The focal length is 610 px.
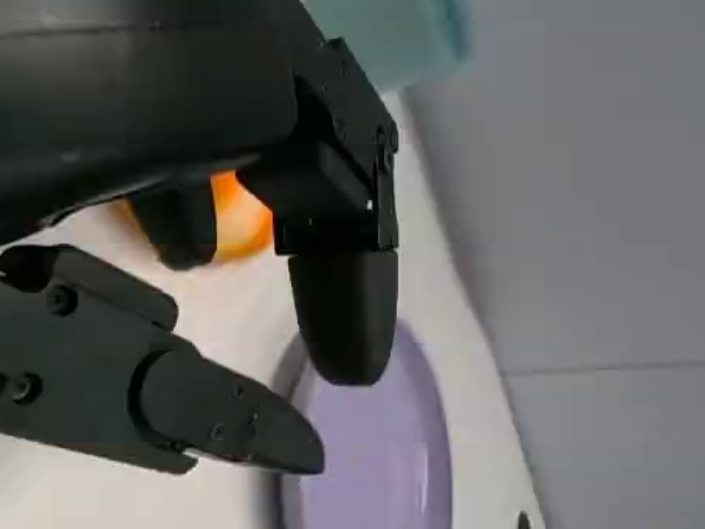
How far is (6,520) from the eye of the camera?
0.171 m

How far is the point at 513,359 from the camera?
61.7 centimetres

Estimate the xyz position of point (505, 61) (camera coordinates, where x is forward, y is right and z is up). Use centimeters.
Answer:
(47.8, 11.5, 15.4)

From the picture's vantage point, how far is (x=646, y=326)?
0.553 m

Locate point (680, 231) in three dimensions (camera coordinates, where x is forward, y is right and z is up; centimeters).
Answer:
(50.3, 25.9, 2.5)

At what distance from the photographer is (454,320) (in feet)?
1.767

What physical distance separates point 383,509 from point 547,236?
286 mm

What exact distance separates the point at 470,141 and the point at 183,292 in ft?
1.097

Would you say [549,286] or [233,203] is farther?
[549,286]

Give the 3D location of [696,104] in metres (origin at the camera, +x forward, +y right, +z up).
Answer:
(0.454, 0.242, 0.113)

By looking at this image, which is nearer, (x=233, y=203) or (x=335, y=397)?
(x=233, y=203)

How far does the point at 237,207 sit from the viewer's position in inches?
9.02

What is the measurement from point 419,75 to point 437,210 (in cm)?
21.9

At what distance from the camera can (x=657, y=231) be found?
0.509 meters

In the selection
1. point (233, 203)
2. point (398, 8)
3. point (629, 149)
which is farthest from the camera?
point (629, 149)

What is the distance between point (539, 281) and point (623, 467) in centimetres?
23.6

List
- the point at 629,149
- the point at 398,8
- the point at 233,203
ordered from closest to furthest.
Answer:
the point at 233,203, the point at 398,8, the point at 629,149

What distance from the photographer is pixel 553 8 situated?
450 mm

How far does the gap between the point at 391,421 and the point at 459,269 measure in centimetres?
22.2

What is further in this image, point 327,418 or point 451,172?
point 451,172

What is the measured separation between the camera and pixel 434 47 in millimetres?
314

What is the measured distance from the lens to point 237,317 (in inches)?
11.06

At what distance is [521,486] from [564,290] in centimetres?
22.0
